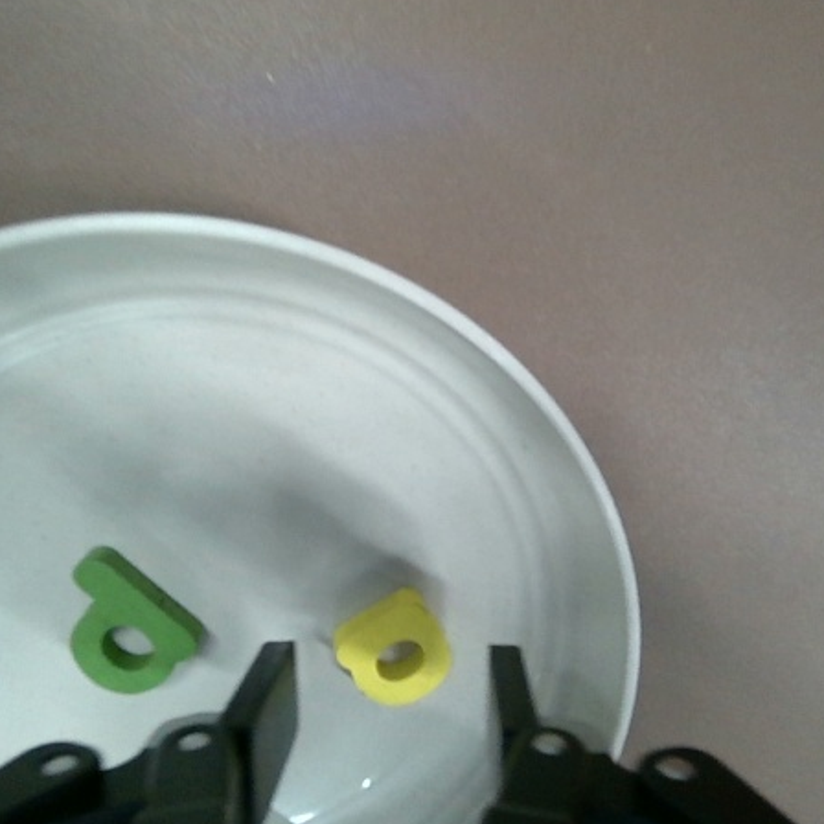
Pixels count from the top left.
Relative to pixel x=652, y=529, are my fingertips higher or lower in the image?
The fingertips are lower in the image.
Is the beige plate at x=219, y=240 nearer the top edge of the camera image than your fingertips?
Yes.
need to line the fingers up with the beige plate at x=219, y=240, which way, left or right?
I'm going with left.
